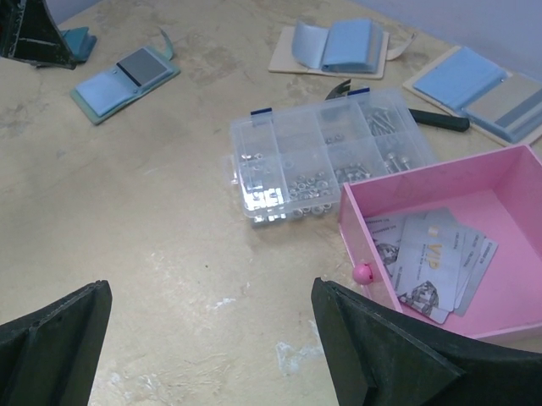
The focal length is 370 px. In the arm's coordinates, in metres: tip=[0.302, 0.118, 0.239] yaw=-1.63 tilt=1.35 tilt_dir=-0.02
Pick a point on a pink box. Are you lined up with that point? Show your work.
Pink box: at (502, 194)
Where the gripper would land if lowered straight down: (257, 390)
Error right in the picture ~ 0.263 m
Error up in the picture ~ 0.164 m
Picture right, in the arm's axes = (cos(yaw), sin(yaw)) = (cos(-1.63), sin(-1.63)) = (-0.059, -0.998)
Picture up, in the arm's axes = (-sin(yaw), cos(yaw)) = (0.998, -0.059)
Move = error right * picture right + error up * picture up = 0.263 * (-0.059, -0.998) + 0.164 * (0.998, -0.059) = (0.148, -0.272) m
New position = tip + move = (0.302, 0.118) + (0.148, -0.272) = (0.450, -0.154) m
Length of the move = sqrt(0.148**2 + (-0.272)**2) = 0.310 m
Lined up (within 0.02 m)? 0.310 >= 0.02, so no
